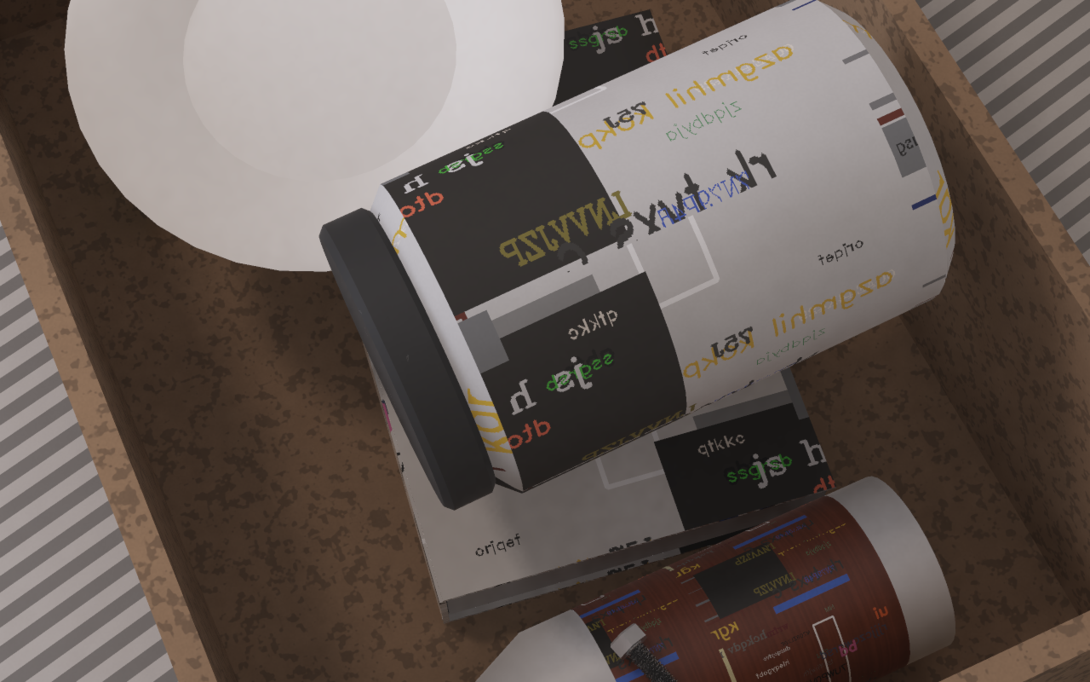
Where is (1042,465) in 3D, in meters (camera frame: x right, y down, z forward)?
(0.149, 0.037, 0.574)

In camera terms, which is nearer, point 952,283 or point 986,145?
point 986,145

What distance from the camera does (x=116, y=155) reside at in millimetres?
564

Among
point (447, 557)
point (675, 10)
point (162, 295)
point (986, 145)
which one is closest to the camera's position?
point (986, 145)

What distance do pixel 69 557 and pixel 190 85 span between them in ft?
0.503

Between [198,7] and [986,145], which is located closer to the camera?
[986,145]

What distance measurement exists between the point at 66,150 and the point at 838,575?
30.8 centimetres

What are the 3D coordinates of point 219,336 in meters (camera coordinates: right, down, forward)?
(-0.108, -0.002, 0.636)

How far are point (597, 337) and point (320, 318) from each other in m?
0.190

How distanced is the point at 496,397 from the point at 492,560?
0.122m

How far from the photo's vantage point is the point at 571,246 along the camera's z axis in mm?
468

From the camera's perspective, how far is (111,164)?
1.844 ft

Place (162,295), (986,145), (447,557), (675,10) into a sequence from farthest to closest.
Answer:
(675,10), (162,295), (447,557), (986,145)

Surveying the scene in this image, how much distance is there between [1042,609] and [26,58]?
1.295 feet

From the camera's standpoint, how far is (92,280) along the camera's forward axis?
645 mm

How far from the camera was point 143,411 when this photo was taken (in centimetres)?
62.4

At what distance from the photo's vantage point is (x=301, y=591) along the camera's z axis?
0.598 m

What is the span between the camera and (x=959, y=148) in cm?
54.1

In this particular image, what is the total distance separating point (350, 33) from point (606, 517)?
0.548ft

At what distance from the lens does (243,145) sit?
57.9cm

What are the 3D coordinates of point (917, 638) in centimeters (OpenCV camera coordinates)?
(10.6, 8.5, 54.9)

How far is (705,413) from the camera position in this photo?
0.599 metres
